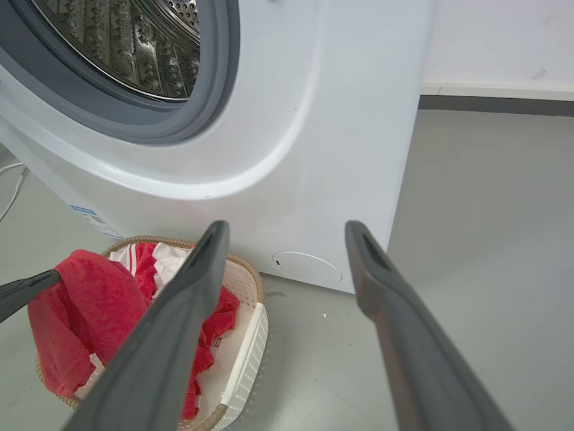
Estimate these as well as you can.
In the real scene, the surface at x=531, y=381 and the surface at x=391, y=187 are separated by 15.4 inches, point to point.
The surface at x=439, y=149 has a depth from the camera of 28.1 inches.
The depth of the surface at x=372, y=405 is 16.6 inches.
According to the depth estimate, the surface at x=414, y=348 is 2.6 inches from the camera.
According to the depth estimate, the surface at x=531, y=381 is 16.1 inches from the camera.
